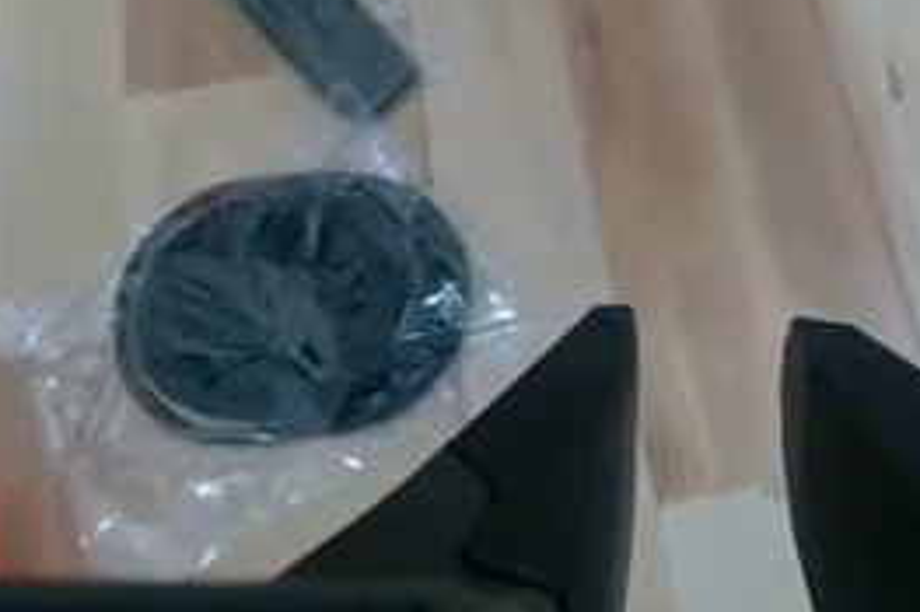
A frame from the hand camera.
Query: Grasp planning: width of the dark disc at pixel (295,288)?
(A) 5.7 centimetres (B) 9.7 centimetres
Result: (B) 9.7 centimetres
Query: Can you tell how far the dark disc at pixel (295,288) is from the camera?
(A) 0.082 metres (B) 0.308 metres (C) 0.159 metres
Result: (B) 0.308 metres
